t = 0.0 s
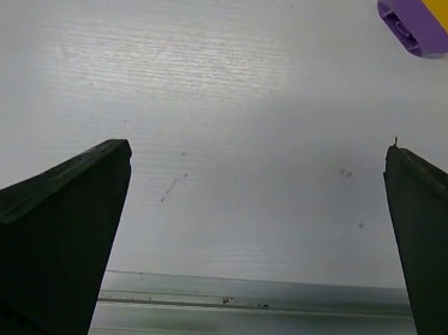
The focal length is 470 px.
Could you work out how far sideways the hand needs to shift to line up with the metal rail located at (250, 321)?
The left/right displacement of the metal rail located at (250, 321) relative to the tool tip is 1 cm left.
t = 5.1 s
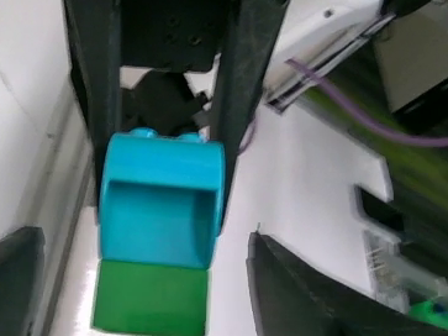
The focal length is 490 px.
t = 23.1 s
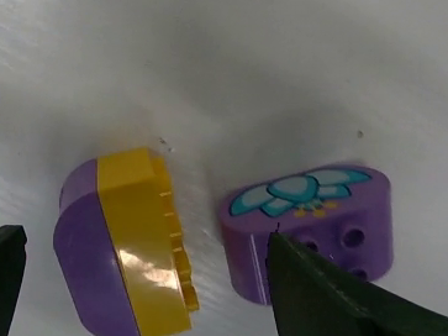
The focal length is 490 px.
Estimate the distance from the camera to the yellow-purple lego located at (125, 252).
In this image, the depth of the yellow-purple lego located at (125, 252) is roughly 16 cm.
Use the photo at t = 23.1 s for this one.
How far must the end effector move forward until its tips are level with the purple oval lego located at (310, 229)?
The approach-axis offset between the TCP and the purple oval lego located at (310, 229) is 1 cm.
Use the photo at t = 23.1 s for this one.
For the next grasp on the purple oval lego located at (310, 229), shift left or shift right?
To bring the tool in line with the purple oval lego located at (310, 229), nudge it right.
